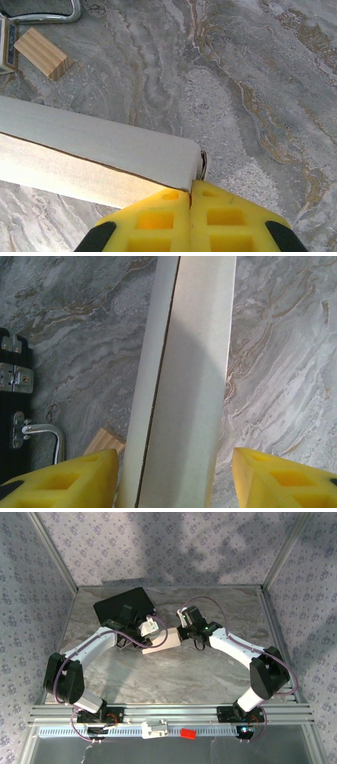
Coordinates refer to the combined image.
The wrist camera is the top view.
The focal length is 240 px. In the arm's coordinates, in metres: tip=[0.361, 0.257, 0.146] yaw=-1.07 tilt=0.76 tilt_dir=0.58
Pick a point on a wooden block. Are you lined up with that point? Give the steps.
Wooden block: at (43, 54)
Where the gripper would land, going straight down: (201, 187)
Gap right in the picture ≈ -0.160 m
Gap up in the picture ≈ 0.134 m
Picture right, in the arm's axes = (cos(yaw), sin(yaw)) = (cos(-1.07), sin(-1.07)) = (0.480, -0.877)
Picture up, in the arm's axes = (-sin(yaw), cos(yaw)) = (0.877, 0.480)
Move = gap right × picture right + gap up × picture up = -0.160 × (0.480, -0.877) + 0.134 × (0.877, 0.480) = (0.041, 0.205) m
Goal = tip + move = (0.361, 0.257) + (0.041, 0.205) = (0.402, 0.462) m
Distance to move = √(0.041² + 0.205²) = 0.209 m
Lined up (within 0.02 m)? 0.209 ≥ 0.02, so no
